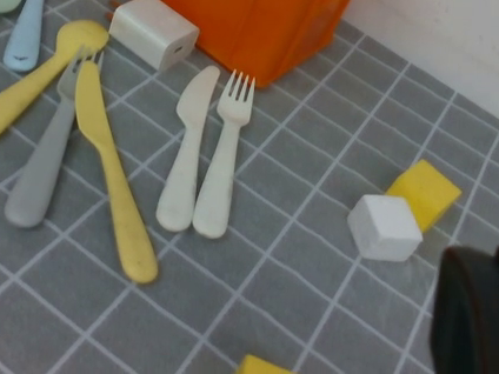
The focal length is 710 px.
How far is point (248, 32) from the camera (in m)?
0.53
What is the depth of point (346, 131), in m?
0.55
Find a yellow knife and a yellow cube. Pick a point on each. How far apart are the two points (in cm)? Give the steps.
Yellow knife: pixel (133, 244), depth ≈ 39.3 cm
Yellow cube: pixel (428, 192), depth ≈ 47.2 cm
Offset across the image ≈ 18.8 cm
Depth offset = 47.2 − 39.3 = 7.9 cm
Straight-line distance = √(offset across the image² + depth offset²) = √(18.8² + 7.9²) = 20.4 cm
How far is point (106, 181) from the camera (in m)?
0.42
